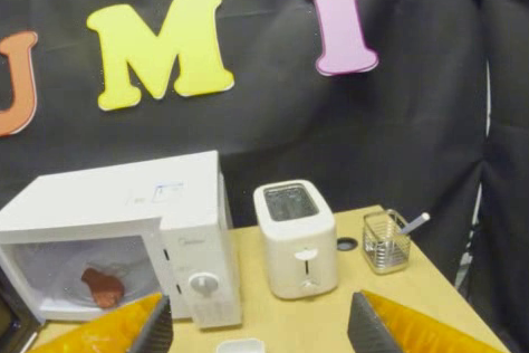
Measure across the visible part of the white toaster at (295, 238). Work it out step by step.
Actual size ≈ 11.3 cm
Opposite edges: (266, 244), (335, 231)
Apparent size = √((335 - 266)² + (244 - 231)²) = 70 px
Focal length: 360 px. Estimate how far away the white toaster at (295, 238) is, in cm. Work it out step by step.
Distance = focal length · actual size / apparent size = 360 · 11.3 / 70 = 58.1 cm
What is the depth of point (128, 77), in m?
0.885
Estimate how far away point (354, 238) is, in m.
0.755
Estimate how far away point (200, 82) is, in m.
0.896
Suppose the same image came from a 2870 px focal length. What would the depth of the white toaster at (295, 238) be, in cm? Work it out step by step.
Distance = focal length · actual size / apparent size = 2870 · 11.3 / 70 = 463.3 cm
